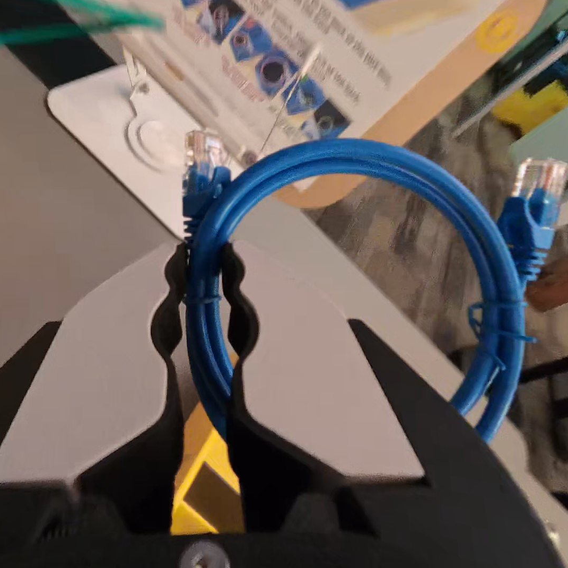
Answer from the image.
Camera distance of the spot at pixel (x=93, y=495)?
a) 21 centimetres
b) 11 centimetres
c) 6 centimetres
c
Tell me the distance from the viewpoint to the spot at pixel (x=497, y=419).
a) 8 centimetres
b) 16 centimetres
b
I'm trying to tell which is farther from the camera, the spot at pixel (x=19, y=202) or the spot at pixel (x=209, y=271).
a) the spot at pixel (x=19, y=202)
b) the spot at pixel (x=209, y=271)
a
Would you say the spot at pixel (x=445, y=62) is behind the spot at pixel (x=60, y=492), depth-wise, from the camera's view?
a) No
b) Yes
b
How far is the spot at pixel (x=169, y=209) from me, looking through this camera?
a) 44 centimetres
b) 80 centimetres
a
